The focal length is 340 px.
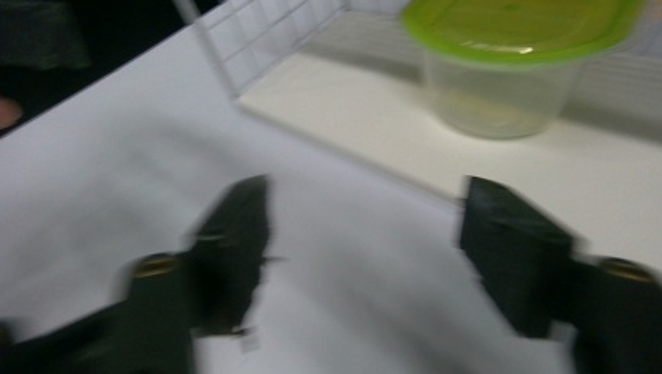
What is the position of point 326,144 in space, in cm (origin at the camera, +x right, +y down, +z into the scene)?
(-0.3, -2.9, 23.3)

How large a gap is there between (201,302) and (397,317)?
11.5 cm

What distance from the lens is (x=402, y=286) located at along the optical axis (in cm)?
17.1

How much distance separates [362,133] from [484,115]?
7.4 centimetres

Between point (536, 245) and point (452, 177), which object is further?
point (452, 177)

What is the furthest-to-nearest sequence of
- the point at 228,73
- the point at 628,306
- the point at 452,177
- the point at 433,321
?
1. the point at 228,73
2. the point at 452,177
3. the point at 433,321
4. the point at 628,306

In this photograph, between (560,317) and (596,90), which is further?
(596,90)

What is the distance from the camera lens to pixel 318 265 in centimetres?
18.7

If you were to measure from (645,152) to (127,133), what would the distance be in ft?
1.214

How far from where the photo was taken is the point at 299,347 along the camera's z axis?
0.162m

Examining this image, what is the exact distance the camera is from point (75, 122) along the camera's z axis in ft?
1.119

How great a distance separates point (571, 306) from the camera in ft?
0.223

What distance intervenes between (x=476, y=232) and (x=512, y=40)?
0.112 meters

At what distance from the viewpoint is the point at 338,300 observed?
173 millimetres

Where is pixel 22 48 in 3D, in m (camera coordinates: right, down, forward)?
(-0.127, -0.058, 0.141)

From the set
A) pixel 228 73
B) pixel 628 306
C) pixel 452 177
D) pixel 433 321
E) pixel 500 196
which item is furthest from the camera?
pixel 228 73

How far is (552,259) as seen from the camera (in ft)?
0.221

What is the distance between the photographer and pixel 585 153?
0.589 ft

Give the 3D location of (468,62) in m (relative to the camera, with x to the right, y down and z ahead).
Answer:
(0.062, -0.056, 0.154)

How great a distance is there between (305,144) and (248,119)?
0.212ft

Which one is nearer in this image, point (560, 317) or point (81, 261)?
point (560, 317)

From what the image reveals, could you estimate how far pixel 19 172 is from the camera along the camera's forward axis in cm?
30.4

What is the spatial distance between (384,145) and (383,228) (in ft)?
0.176
